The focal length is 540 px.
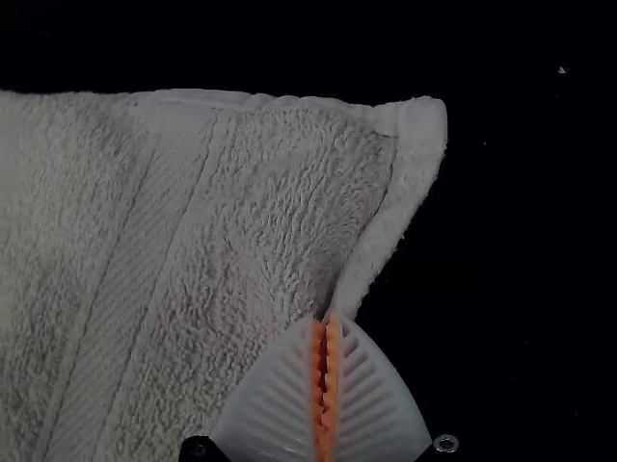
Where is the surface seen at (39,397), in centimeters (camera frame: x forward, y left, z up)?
(12.7, 7.9, -4.5)

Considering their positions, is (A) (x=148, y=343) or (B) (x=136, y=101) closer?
(A) (x=148, y=343)

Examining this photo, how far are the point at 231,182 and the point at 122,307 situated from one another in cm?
4.4

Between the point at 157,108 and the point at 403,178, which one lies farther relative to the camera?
the point at 157,108

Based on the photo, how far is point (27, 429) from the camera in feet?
0.404

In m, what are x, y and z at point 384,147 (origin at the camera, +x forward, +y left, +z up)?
(0.133, -0.017, 0.024)

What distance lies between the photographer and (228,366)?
12.2 centimetres

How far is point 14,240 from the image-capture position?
14.2cm

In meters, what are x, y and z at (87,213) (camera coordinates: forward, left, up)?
(0.143, 0.066, 0.008)

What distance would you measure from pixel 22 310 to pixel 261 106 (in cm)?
9.3

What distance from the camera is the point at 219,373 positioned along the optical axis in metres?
0.122

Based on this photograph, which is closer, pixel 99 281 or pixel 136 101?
pixel 99 281

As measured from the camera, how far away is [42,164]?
0.487 feet

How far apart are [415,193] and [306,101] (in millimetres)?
41

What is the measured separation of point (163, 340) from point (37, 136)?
85 millimetres

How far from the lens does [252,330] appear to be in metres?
0.124

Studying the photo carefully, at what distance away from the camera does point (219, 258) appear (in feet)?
0.429

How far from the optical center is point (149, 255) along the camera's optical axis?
13.6 cm

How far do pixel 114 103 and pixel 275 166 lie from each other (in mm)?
64

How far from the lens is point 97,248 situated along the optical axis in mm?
139

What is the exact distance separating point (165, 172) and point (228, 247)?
3.2cm
